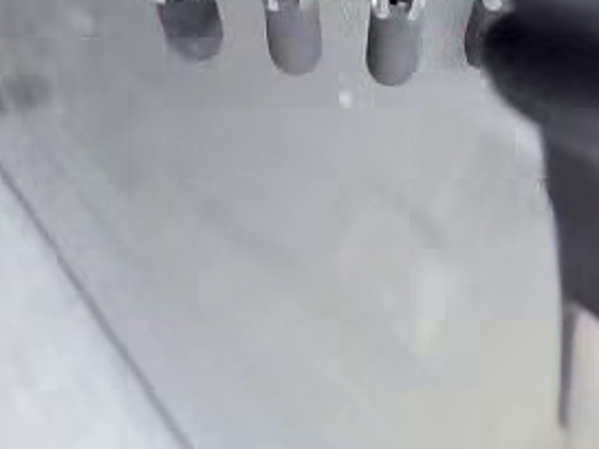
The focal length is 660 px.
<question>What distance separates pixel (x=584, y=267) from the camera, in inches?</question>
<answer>2.3 inches</answer>
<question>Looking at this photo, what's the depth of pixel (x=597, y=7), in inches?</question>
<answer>1.7 inches</answer>
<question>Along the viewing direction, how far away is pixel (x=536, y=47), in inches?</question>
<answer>1.9 inches</answer>
